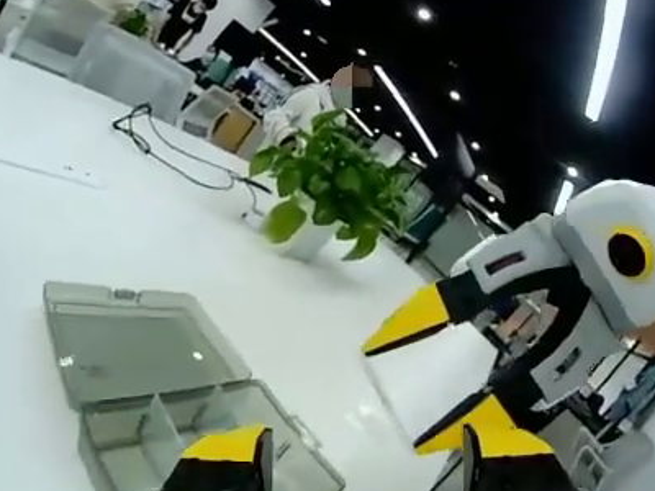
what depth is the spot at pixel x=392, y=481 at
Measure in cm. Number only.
31

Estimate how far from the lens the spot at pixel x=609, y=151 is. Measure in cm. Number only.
267

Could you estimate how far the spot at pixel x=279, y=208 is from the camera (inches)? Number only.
26

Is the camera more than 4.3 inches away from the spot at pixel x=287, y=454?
yes

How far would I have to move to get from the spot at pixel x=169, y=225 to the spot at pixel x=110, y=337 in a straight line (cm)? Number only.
30

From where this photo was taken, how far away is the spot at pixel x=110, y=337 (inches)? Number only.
9

